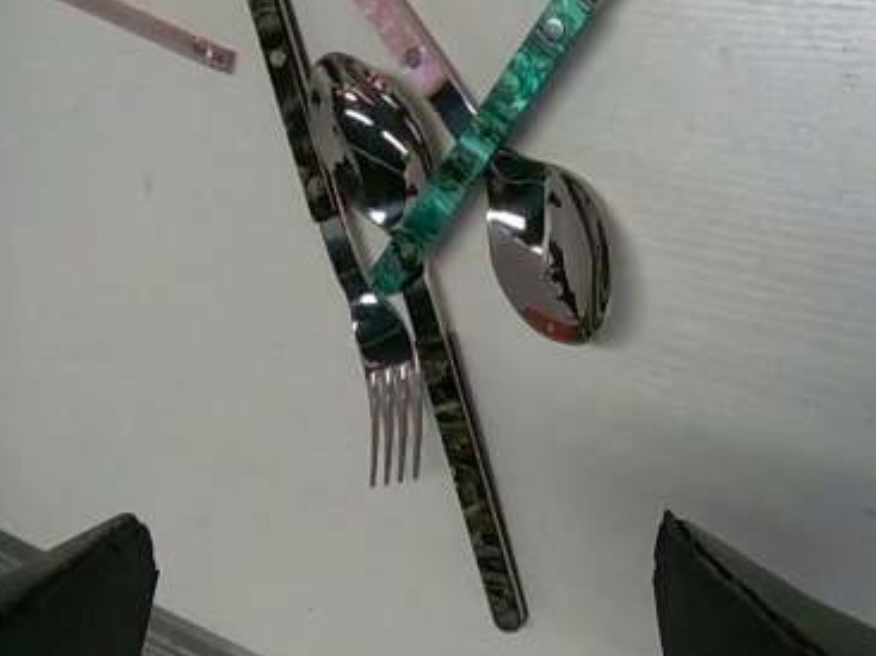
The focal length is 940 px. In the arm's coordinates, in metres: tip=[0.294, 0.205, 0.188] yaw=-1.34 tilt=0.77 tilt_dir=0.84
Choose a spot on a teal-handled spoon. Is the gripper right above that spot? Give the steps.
Teal-handled spoon: at (545, 48)
Spot straight below the gripper: (692, 350)
Gap right in the image ≈ -0.046 m
Gap up in the image ≈ 0.090 m
Image right, in the arm's axes = (cos(yaw), sin(yaw)) = (cos(-1.34), sin(-1.34)) = (0.229, -0.973)
Image up, in the arm's axes = (-sin(yaw), cos(yaw)) = (0.973, 0.229)
Move = gap right × image right + gap up × image up = -0.046 × (0.229, -0.973) + 0.090 × (0.973, 0.229) = (0.077, 0.065) m
New position = tip + move = (0.294, 0.205) + (0.077, 0.065) = (0.371, 0.270) m
Length of the move = √(0.077² + 0.065²) = 0.101 m
Lined up (within 0.02 m)? 0.101 ≥ 0.02, so no
